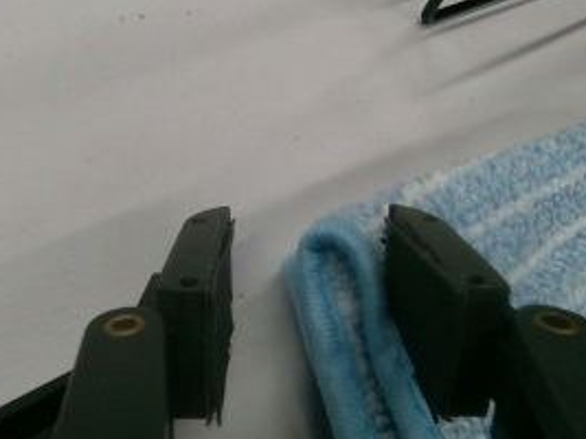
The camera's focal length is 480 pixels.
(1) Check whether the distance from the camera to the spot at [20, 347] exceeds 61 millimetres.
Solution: Yes
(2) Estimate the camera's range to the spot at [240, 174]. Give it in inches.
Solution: It's about 5.2 inches away.
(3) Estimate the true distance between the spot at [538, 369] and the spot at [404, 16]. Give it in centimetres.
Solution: approx 15.3 centimetres
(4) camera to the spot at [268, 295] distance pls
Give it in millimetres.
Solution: Roughly 121 millimetres.
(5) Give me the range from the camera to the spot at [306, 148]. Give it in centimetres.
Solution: About 14.2 centimetres from the camera.
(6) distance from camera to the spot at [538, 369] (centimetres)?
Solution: 5.9 centimetres, roughly.
